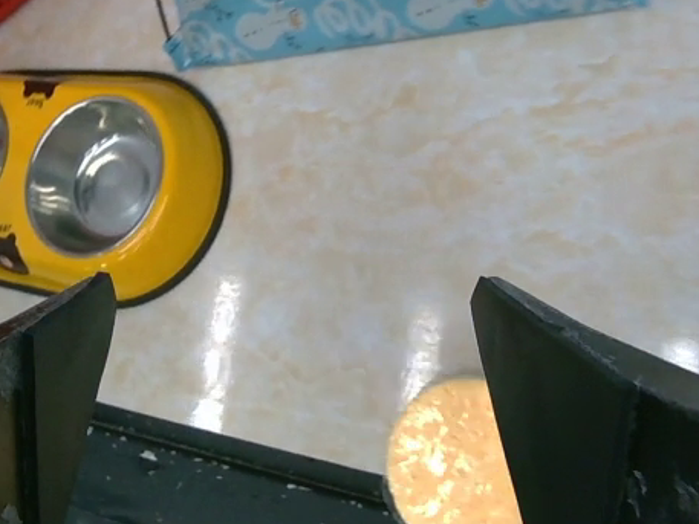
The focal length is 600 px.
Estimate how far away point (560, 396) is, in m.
0.10
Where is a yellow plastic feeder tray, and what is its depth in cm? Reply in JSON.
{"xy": [45, 179], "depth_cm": 52.8}
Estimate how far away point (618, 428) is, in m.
0.08
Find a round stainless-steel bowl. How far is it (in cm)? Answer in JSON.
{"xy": [97, 165], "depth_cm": 55.5}
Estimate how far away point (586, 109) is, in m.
0.42
